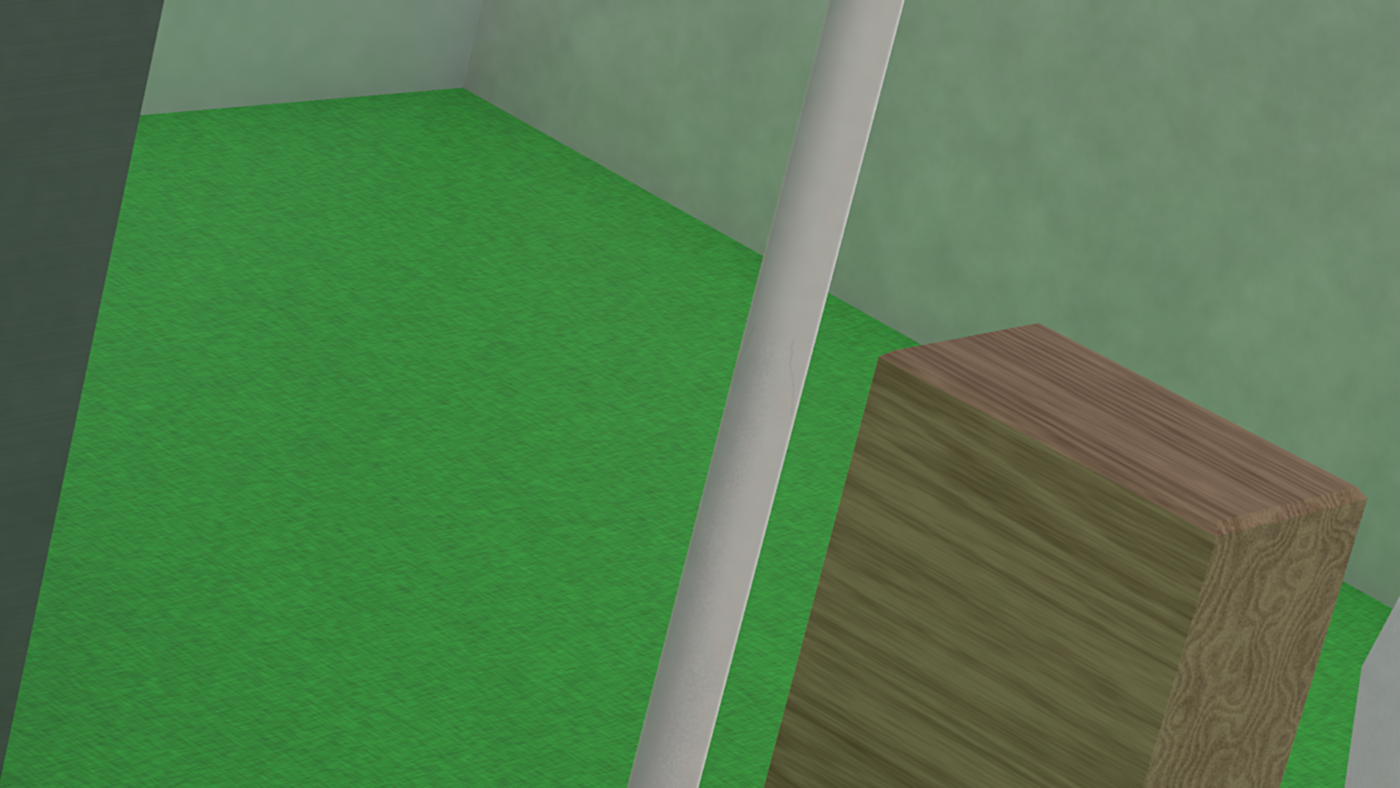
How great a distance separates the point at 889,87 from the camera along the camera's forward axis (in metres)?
4.153

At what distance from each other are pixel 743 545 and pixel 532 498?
2.949 metres

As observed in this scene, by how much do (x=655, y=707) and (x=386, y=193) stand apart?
3.456 metres

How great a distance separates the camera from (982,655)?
210.1 centimetres

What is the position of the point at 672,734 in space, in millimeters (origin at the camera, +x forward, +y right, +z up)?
(747, -4, -47)

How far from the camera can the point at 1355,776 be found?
2.839ft

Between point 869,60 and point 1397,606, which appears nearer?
point 869,60

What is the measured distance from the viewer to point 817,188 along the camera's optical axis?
71.8cm

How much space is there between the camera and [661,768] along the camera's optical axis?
2.456ft

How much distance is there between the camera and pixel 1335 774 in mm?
3567

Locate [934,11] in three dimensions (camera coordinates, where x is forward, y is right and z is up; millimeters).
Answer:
(4113, 179, 293)

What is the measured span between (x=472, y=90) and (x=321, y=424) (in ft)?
2.640

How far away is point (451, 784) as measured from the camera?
3235mm

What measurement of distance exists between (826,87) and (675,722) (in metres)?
0.094

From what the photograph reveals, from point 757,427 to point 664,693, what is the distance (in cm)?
4.2

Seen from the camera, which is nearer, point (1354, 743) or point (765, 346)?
point (765, 346)

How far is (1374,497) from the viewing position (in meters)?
3.874

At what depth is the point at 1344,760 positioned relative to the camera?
11.788 feet

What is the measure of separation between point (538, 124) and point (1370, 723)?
140.83 inches

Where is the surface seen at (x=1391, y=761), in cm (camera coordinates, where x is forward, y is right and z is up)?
(85.8, 11.0, -5.9)
